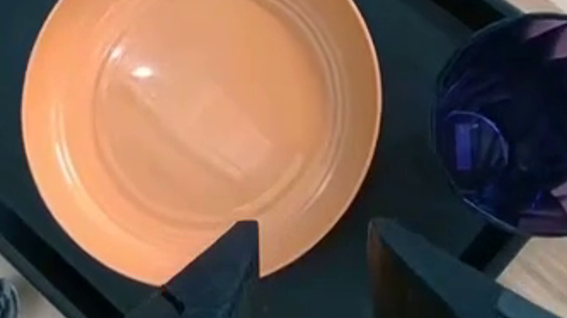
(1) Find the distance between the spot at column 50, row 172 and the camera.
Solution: ~39 cm
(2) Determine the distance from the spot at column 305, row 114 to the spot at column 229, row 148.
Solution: ~6 cm
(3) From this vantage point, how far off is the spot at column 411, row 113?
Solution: ~39 cm
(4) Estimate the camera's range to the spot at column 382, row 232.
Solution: ~10 cm
